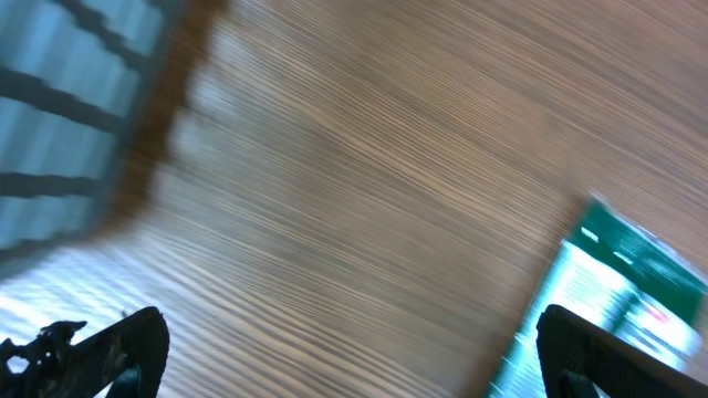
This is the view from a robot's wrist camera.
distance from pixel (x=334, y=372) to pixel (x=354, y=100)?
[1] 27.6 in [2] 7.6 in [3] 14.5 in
2
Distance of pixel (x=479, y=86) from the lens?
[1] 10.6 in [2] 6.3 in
1
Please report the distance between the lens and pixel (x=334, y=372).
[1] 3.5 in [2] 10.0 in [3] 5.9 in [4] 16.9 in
2
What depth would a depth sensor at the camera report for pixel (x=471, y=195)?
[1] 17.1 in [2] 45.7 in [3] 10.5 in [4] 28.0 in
3
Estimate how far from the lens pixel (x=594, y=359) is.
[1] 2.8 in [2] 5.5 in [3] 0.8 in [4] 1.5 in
1
